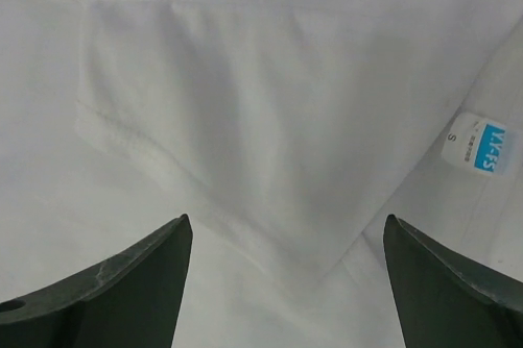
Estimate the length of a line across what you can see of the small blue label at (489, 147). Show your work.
Physical span ~ 2.0 cm
Endpoints: (483, 170), (496, 127)
Span in the image = sqrt((496 - 483)**2 + (170 - 127)**2) = 45 px
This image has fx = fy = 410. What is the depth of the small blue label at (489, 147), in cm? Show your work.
Distance = focal length * physical span / span in the image = 410 * 2.0 / 45 = 18.2 cm
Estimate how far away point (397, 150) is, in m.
0.19
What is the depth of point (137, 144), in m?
0.21
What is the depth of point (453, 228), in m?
0.20
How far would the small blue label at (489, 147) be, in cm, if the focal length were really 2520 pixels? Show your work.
Distance = focal length * physical span / span in the image = 2520 * 2.0 / 45 = 112.0 cm
